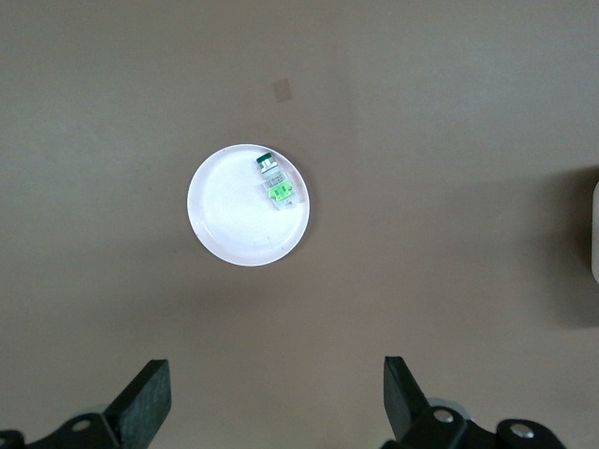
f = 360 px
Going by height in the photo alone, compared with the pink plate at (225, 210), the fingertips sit lower.
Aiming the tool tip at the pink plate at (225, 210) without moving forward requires 4 in to the left and 2 in up.
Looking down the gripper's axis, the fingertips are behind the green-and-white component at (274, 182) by 15 in.
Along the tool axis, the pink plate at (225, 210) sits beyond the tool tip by 16 in.
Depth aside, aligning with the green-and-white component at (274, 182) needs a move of 1 in to the left and 4 in up.
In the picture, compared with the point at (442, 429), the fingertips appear higher.
